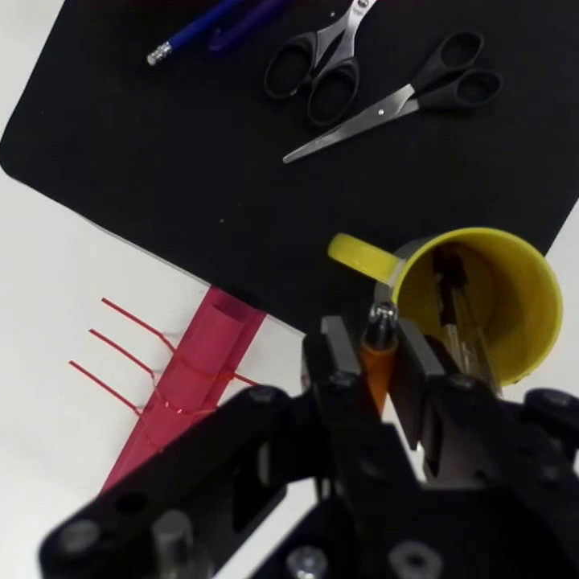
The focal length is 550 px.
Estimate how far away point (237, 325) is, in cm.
36.3
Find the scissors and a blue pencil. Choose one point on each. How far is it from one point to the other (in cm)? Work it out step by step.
Scissors: pixel (286, 79), depth: about 36.8 cm
Blue pencil: pixel (196, 26), depth: about 36.6 cm
Gap across the image: about 6.9 cm
Depth gap = 36.8 - 36.6 = 0.2 cm
Straight-line distance = sqrt(gap across the image^2 + depth gap^2) = sqrt(6.9^2 + 0.2^2) = 6.9 cm
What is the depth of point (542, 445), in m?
0.10
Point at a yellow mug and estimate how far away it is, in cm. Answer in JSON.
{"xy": [515, 298], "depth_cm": 31.4}
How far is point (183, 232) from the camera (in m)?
0.38
